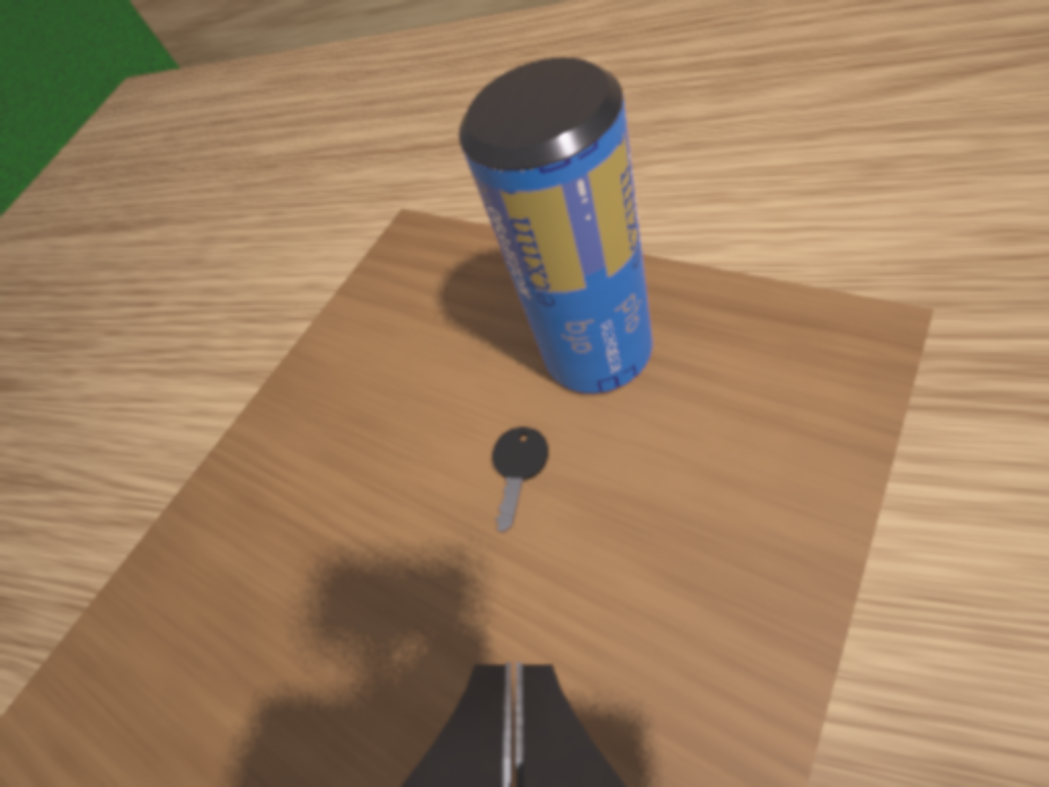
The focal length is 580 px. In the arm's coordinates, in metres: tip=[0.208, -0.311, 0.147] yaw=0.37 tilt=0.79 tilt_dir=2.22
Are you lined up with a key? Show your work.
Key: at (517, 466)
Going straight down, the gripper lands at: (595, 724)
Offset right in the picture: about -0.027 m
Offset up in the picture: about 0.101 m
Picture right, in the arm's axes = (cos(yaw), sin(yaw)) = (cos(0.37), sin(0.37)) = (0.932, 0.362)
Picture up, in the arm's axes = (-sin(yaw), cos(yaw)) = (-0.362, 0.932)
Move = offset right * picture right + offset up * picture up = -0.027 * (0.932, 0.362) + 0.101 * (-0.362, 0.932) = (-0.062, 0.084) m
Goal = tip + move = (0.208, -0.311) + (-0.062, 0.084) = (0.146, -0.227) m
Distance to move = sqrt((-0.062)^2 + 0.084^2) = 0.104 m
Lined up (within 0.02 m)? 0.104 >= 0.02, so no
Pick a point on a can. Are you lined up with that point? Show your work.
Can: at (566, 214)
Going straight down, the gripper lands at: (595, 724)
Offset right in the picture: about 0.018 m, after correcting for the viewing angle (in raw pixels, the point is left of the landing spot)
Offset up in the picture: about 0.134 m
Picture right, in the arm's axes = (cos(yaw), sin(yaw)) = (cos(0.37), sin(0.37)) = (0.932, 0.362)
Picture up, in the arm's axes = (-sin(yaw), cos(yaw)) = (-0.362, 0.932)
Move = offset right * picture right + offset up * picture up = 0.018 * (0.932, 0.362) + 0.134 * (-0.362, 0.932) = (-0.032, 0.131) m
Goal = tip + move = (0.208, -0.311) + (-0.032, 0.131) = (0.176, -0.180) m
Distance to move = sqrt((-0.032)^2 + 0.131^2) = 0.135 m
Lined up (within 0.02 m)? 0.135 >= 0.02, so no
